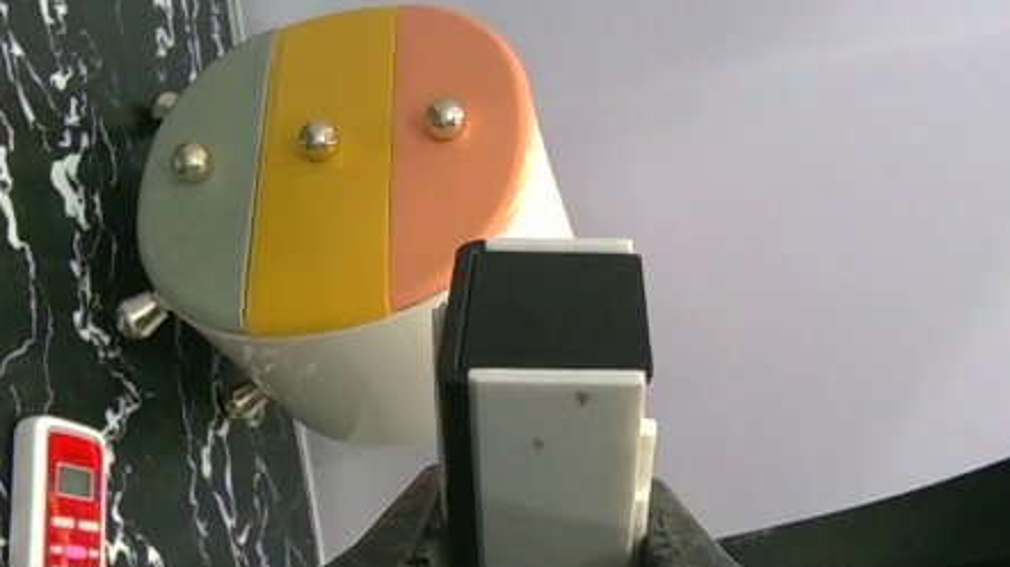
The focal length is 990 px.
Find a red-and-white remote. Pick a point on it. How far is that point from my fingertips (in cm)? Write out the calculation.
Where the fingertips would meet: pixel (546, 491), depth ~ 14.9 cm
Red-and-white remote: pixel (58, 529), depth ~ 47.3 cm
Ahead = object depth - fingertip depth = 47.3 - 14.9 = 32.4 cm
Right of the fingertips ~ -24.1 cm
Down from the fingertips ~ 5.7 cm
Total distance = sqrt(ahead**2 + right**2 + down**2) = sqrt(32.4**2 + (-24.1)**2 + 5.7**2) = 40.8 cm
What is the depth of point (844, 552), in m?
0.197
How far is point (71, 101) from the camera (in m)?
0.561
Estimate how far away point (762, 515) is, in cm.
80.1
